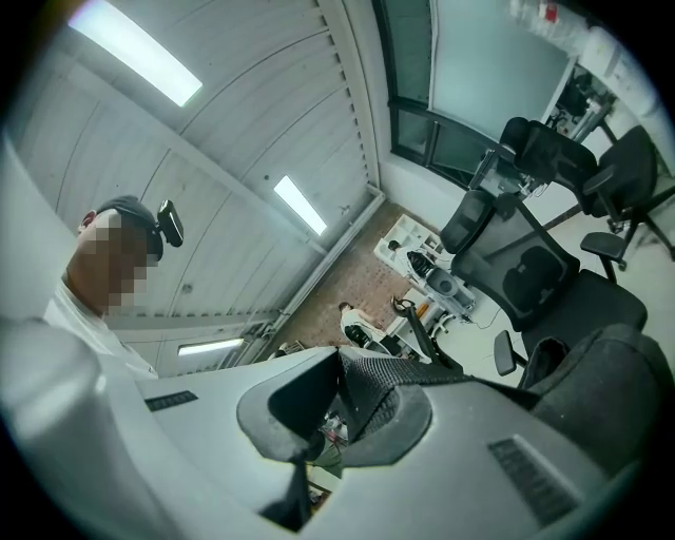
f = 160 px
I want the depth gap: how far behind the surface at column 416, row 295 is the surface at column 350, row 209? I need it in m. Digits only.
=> 0.51
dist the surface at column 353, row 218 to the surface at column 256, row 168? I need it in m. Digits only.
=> 2.62
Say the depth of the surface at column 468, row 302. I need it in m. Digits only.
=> 2.00
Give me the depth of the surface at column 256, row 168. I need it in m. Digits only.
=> 1.44
